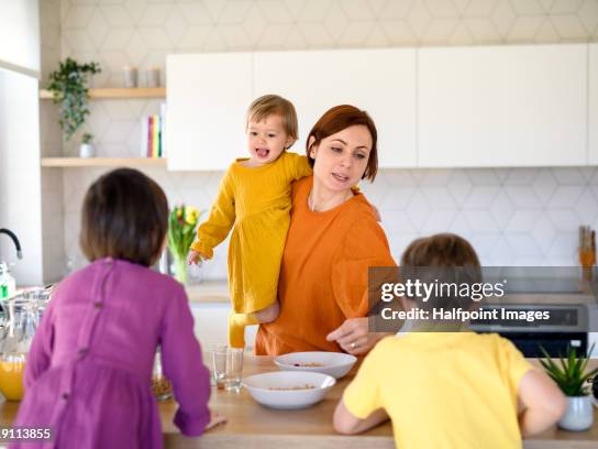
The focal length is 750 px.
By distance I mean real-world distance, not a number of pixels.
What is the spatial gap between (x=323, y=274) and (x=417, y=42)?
7.49ft

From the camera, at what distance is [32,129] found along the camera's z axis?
13.6 feet

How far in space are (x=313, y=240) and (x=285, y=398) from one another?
2.21 feet

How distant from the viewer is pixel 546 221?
4.14m

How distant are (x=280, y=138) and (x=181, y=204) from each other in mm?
1951

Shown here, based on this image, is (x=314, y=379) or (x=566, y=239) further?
(x=566, y=239)

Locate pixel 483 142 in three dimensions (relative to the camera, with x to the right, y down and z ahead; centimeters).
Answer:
(92, -41, 373)

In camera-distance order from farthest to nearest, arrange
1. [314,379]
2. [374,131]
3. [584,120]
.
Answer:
[584,120] > [374,131] > [314,379]

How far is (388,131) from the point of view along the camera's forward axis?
3.78 m

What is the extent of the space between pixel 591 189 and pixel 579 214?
0.48 feet

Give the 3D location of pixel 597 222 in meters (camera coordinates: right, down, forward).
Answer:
(1.66, -0.01, 4.12)

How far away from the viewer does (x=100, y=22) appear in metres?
4.32

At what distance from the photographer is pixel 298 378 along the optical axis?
1855 mm

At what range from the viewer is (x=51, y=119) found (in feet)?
14.0

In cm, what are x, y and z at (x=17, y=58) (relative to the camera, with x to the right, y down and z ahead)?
(-146, -86, 388)

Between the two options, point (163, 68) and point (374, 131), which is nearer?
point (374, 131)

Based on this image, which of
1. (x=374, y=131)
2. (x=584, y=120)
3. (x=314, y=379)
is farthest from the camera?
(x=584, y=120)

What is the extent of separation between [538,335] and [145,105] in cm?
251

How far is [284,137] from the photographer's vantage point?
2.53 m

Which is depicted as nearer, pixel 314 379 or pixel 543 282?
pixel 314 379

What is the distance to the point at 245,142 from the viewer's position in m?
3.85

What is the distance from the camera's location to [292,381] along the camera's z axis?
185 cm

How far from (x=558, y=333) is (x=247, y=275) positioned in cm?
189
